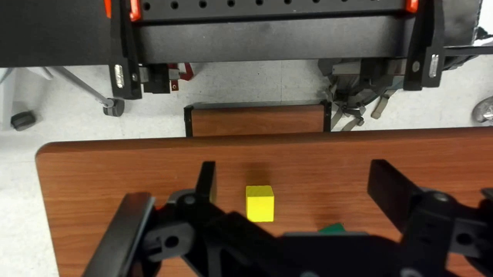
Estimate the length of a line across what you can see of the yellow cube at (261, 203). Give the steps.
Real span: about 3.1 cm
Endpoints: (245, 203), (274, 203)
Span in pixels = 274 - 245 = 29 px
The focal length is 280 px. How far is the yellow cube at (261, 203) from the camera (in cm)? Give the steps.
Distance = focal length * real span / span in pixels = 280 * 3.1 / 29 = 29.9 cm
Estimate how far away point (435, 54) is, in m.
0.22
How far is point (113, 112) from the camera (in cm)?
106.6
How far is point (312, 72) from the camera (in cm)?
105.4
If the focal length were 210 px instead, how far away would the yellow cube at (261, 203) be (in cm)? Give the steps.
Distance = focal length * real span / span in pixels = 210 * 3.1 / 29 = 22.4 cm
